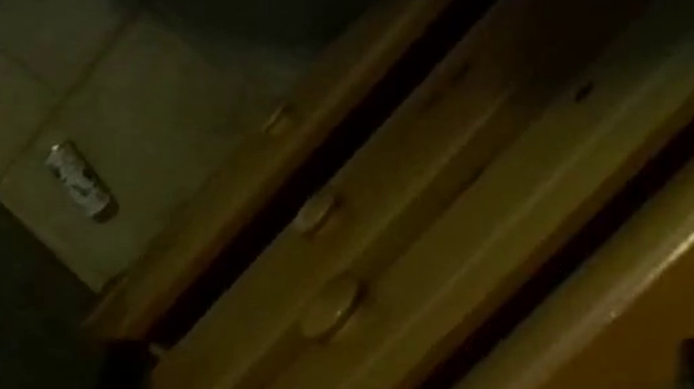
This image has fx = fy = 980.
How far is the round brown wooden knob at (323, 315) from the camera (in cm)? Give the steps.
True size ≈ 4.5 cm
Edges: (303, 336), (358, 280)
Size in the image = √((358 - 303)² + (336 - 280)²) = 78 px
Distance from the camera = focal length × true size / size in the image = 980 × 4.5 / 78 = 56.5 cm
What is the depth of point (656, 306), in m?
0.356
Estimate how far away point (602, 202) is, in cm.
45.6
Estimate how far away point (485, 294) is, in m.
0.469
